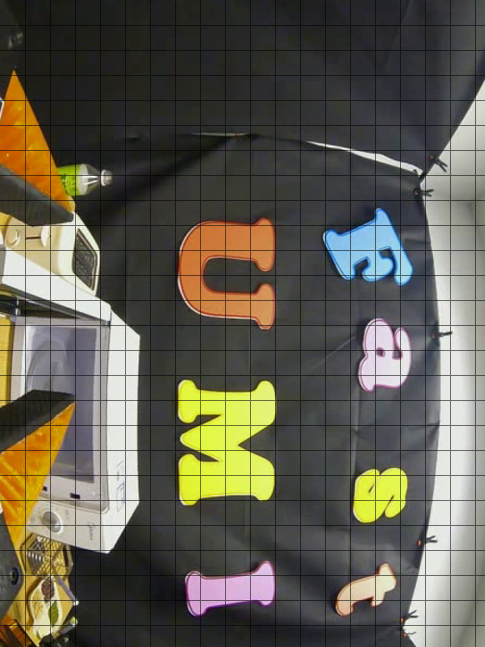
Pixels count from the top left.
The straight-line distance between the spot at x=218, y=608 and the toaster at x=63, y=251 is 1020 mm.
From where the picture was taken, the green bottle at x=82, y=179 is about 508 mm away.
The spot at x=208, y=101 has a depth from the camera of 795 mm.
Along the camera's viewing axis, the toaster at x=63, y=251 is 464 mm out.
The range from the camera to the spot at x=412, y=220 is 1075 mm.
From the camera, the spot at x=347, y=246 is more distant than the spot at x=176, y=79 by 277 mm.
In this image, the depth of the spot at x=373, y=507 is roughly 912 mm.
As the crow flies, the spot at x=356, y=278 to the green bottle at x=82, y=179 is 874 mm.
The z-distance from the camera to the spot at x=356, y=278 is 1000 mm.
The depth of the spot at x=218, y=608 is 752 mm.
